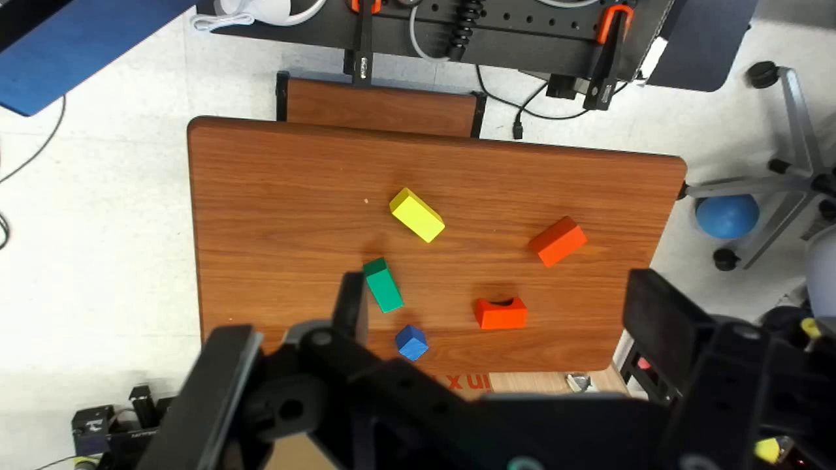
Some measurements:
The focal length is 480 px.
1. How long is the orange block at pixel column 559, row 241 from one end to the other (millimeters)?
64 millimeters.
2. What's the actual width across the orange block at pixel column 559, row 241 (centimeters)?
4.5 centimeters.
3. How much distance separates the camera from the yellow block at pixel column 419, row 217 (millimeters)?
560 millimeters.
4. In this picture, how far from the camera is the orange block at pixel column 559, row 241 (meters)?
0.613 meters.
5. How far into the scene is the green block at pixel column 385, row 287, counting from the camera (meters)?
0.568 meters.
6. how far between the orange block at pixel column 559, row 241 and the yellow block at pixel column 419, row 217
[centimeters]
18.8 centimeters.
